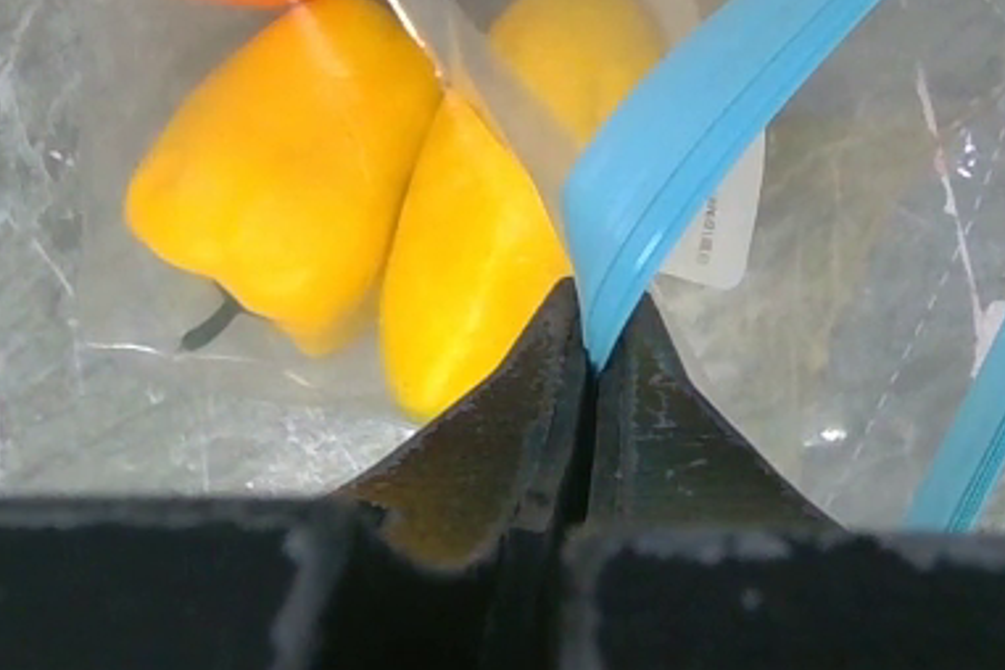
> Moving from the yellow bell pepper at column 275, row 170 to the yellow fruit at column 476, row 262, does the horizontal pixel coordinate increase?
yes
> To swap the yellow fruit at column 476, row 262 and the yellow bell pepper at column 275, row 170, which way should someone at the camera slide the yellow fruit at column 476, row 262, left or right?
left
